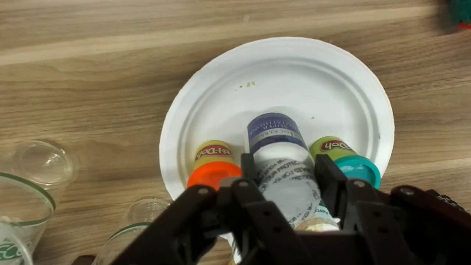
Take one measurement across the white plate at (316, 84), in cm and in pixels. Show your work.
Physical span ≈ 19.6 cm
Edges: (163, 125), (388, 99)
Apparent span = sqrt((388 - 163)^2 + (125 - 99)^2) = 226 px
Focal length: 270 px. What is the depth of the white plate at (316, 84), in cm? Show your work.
Depth = focal length * physical span / apparent span = 270 * 19.6 / 226 = 23.4 cm
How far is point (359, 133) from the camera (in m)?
0.263
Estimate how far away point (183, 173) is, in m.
0.263
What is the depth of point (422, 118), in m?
0.269
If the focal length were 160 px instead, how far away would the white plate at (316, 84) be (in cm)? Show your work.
Depth = focal length * physical span / apparent span = 160 * 19.6 / 226 = 13.9 cm
